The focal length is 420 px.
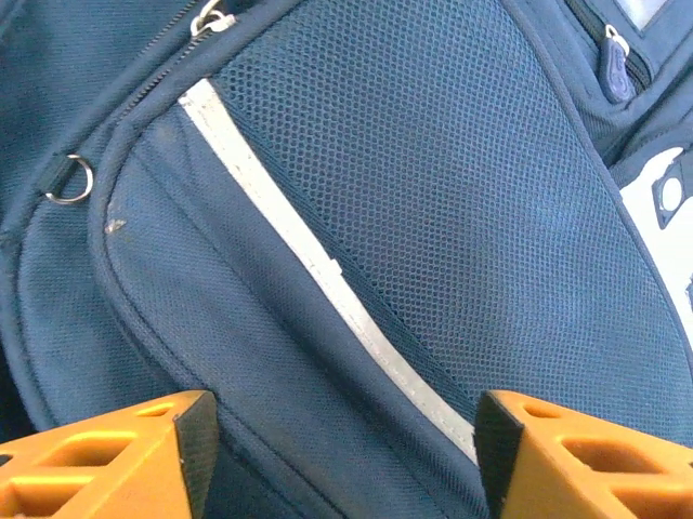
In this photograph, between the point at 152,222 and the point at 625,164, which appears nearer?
the point at 152,222

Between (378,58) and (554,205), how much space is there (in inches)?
2.49

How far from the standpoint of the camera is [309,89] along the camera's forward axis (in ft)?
0.293

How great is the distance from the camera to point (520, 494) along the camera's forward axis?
0.072 metres

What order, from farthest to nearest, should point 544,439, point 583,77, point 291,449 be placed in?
point 583,77
point 291,449
point 544,439

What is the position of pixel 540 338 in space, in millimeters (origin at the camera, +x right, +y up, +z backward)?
(52, -22, -115)

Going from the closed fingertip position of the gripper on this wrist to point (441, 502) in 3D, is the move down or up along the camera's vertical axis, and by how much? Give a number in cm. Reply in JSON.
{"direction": "down", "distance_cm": 3.1}

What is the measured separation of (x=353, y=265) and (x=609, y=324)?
0.086 metres

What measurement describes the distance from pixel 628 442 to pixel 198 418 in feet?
0.252

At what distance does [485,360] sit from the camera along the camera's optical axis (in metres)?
0.108

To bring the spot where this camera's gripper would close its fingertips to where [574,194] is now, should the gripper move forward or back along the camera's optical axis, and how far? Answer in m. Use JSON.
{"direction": "forward", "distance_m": 0.026}

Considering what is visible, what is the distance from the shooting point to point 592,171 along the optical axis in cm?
12.1

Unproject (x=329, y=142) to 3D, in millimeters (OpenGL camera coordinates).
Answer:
(-4, 25, -92)

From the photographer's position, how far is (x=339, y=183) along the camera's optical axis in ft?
0.305

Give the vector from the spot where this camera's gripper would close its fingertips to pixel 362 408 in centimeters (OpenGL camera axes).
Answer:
(0.2, -0.2, -1.3)

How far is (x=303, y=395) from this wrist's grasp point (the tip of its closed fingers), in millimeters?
15

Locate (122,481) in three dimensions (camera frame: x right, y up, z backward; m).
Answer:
(-0.031, -0.031, -0.058)

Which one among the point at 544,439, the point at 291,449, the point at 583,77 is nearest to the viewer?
the point at 544,439

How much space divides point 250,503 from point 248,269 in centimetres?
5.7

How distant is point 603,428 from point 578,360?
0.180 feet

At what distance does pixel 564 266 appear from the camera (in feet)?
0.393

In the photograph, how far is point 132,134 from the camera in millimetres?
89

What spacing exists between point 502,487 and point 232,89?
0.095 meters

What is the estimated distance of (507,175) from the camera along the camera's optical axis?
0.109 metres

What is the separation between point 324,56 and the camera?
9.0 centimetres

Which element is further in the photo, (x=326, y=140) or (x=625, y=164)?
(x=625, y=164)
